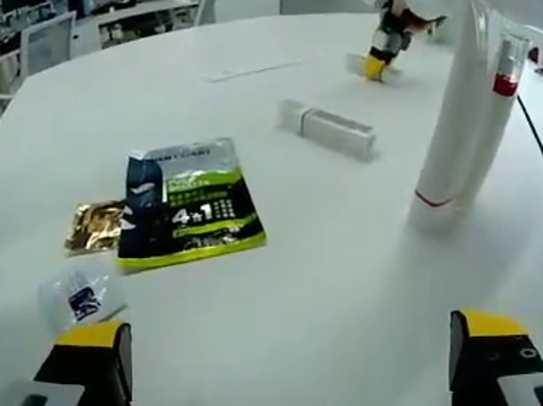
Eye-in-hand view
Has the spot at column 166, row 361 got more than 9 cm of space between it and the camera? Yes.
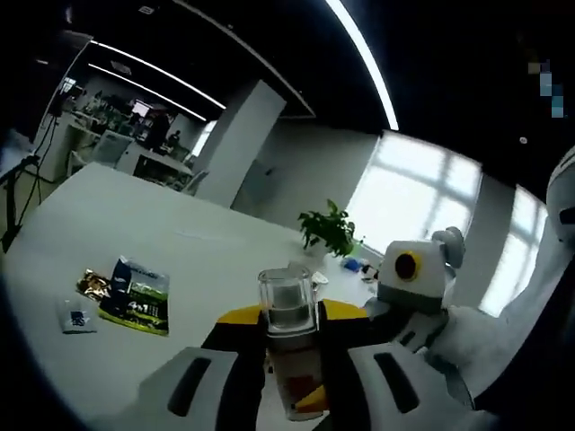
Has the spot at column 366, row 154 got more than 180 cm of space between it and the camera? Yes.
